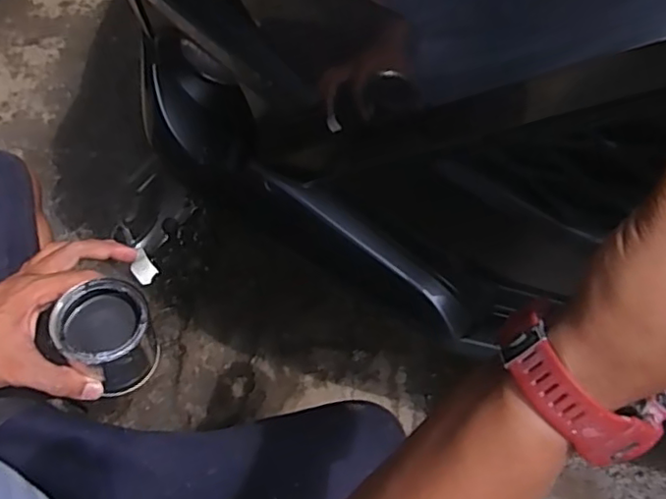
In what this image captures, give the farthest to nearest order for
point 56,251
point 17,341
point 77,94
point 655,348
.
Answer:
point 77,94 → point 56,251 → point 17,341 → point 655,348

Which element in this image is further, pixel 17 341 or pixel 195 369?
pixel 195 369

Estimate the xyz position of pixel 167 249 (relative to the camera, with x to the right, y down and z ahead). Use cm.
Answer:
(-29.0, 0.1, 103.7)

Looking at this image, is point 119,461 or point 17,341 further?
point 119,461

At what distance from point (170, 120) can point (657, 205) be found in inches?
20.05

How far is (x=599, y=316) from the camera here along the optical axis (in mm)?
232

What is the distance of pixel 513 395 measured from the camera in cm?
25.6

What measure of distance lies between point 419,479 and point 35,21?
1.39 m

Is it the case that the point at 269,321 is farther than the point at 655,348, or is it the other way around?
the point at 269,321

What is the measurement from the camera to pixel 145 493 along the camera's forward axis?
1.659 feet

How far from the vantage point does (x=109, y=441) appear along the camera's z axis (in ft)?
1.72

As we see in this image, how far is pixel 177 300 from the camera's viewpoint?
0.99 m

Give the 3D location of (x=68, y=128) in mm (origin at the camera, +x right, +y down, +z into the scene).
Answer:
(-520, -238, 1162)

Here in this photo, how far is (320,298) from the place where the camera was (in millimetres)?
963

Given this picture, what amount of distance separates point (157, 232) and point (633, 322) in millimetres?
949

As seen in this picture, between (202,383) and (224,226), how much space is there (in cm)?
28.1

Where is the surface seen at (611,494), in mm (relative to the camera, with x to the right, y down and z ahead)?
(389, 343, 828)

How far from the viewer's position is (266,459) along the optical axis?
529 millimetres

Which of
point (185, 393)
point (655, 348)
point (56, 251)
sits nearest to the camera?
point (655, 348)

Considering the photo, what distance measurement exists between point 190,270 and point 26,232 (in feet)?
1.32

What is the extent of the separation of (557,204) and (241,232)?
27.77 inches

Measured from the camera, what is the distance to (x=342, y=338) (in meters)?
0.92

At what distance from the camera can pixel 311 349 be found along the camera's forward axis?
92.7 cm
